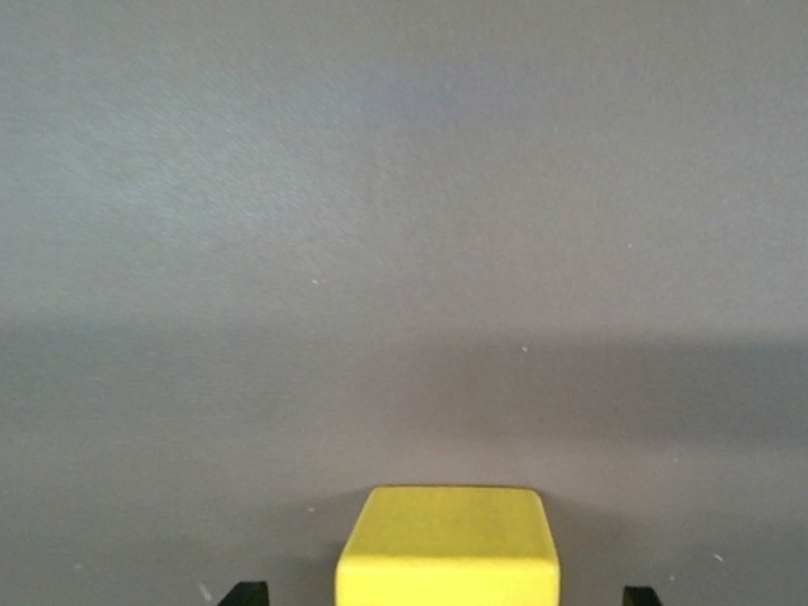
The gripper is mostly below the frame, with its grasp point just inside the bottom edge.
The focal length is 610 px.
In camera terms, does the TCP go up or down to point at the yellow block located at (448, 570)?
I'd say up.
